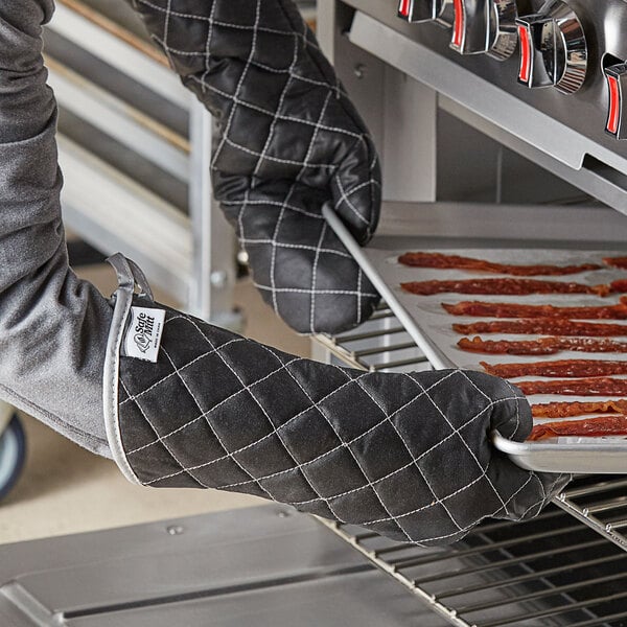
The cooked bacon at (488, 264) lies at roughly 6.2 ft from the camera.
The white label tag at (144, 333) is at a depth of 4.7 ft.
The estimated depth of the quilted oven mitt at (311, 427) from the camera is 4.7 ft.
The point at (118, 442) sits 4.7 ft from the camera.
